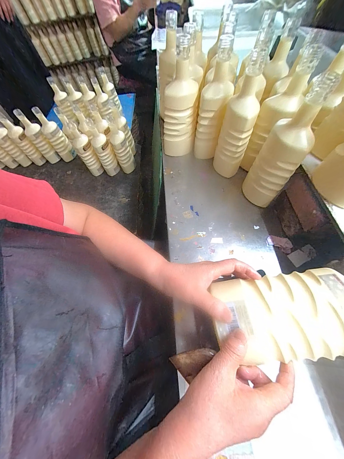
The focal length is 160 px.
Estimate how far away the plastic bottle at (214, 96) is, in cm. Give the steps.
Opposite edges: (234, 36), (196, 158)
Real size ≈ 34.9 cm
Size in the image = √((234 - 196)² + (158 - 36)²) = 128 px
Distance from the camera = focal length · real size / size in the image = 160 · 34.9 / 128 = 43.6 cm
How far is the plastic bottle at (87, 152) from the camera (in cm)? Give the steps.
Opposite edges: (69, 120), (97, 176)
Real size ≈ 29.6 cm
Size in the image = √((97 - 69)² + (176 - 120)²) = 63 px
Distance from the camera = focal length · real size / size in the image = 160 · 29.6 / 63 = 75.2 cm
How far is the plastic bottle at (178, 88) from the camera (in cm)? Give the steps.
Opposite edges: (183, 33), (179, 156)
Real size ≈ 34.8 cm
Size in the image = √((183 - 179)² + (156 - 33)²) = 123 px
Distance from the camera = focal length · real size / size in the image = 160 · 34.8 / 123 = 45.3 cm
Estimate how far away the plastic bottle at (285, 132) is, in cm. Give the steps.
Opposite edges: (333, 72), (251, 203)
Real size ≈ 33.4 cm
Size in the image = √((333 - 251)² + (203 - 72)²) = 155 px
Distance from the camera = focal length · real size / size in the image = 160 · 33.4 / 155 = 34.5 cm
